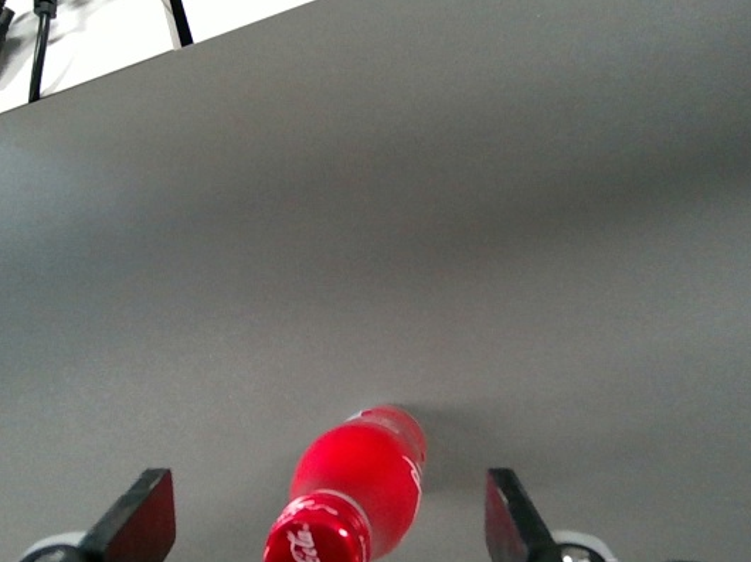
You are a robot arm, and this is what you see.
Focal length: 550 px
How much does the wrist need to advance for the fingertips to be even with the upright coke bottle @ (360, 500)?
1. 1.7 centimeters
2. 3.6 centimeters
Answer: 1. 1.7 centimeters
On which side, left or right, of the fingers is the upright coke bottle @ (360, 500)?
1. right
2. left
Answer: 1. right
